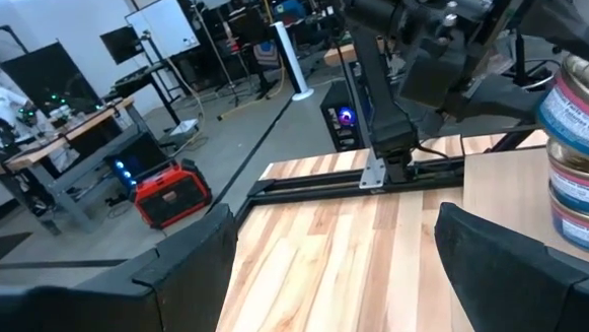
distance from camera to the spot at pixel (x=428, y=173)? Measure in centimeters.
64.6
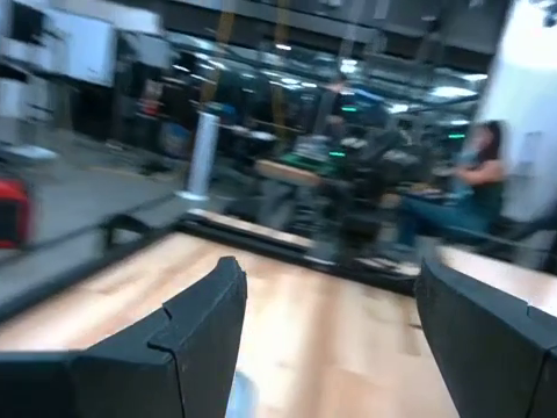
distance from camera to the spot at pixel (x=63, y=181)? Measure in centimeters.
377.7
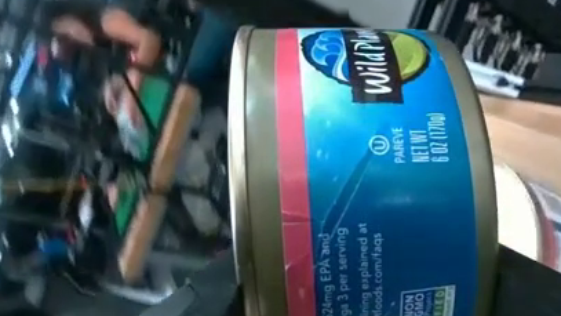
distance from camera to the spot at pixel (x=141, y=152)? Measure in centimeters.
193.1
